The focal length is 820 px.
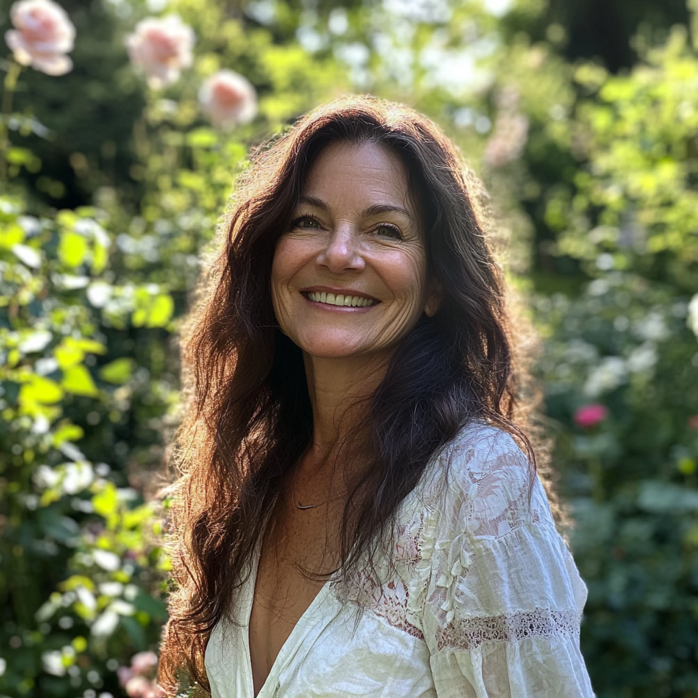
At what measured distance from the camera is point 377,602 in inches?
48.5

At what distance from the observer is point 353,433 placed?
4.87ft

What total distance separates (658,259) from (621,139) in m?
0.79

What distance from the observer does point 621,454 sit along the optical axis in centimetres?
360

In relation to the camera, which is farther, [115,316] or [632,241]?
[632,241]

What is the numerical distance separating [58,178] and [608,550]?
27.7ft

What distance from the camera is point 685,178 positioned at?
4484mm

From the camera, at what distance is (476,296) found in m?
1.45

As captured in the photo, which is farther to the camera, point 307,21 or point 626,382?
point 307,21

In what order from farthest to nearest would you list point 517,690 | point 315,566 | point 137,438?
point 137,438 → point 315,566 → point 517,690

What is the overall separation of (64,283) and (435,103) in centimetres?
782

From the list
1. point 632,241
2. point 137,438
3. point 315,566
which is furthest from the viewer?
point 632,241

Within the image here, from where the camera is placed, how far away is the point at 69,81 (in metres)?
9.73

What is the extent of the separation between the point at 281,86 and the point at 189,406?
6.99 metres

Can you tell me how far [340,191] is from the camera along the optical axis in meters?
1.41

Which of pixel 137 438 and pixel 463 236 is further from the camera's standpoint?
pixel 137 438

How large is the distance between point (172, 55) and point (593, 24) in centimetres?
1663

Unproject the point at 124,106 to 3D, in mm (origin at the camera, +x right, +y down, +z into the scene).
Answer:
(-2633, -2841, 9586)

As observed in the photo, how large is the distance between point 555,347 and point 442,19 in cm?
803

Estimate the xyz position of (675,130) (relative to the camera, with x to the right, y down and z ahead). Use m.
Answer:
(1.65, -1.10, 4.12)

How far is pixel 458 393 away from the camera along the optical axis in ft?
4.56

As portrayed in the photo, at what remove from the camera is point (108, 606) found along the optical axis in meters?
2.24

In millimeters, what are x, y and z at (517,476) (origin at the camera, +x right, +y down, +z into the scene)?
(245, 185, 1190)
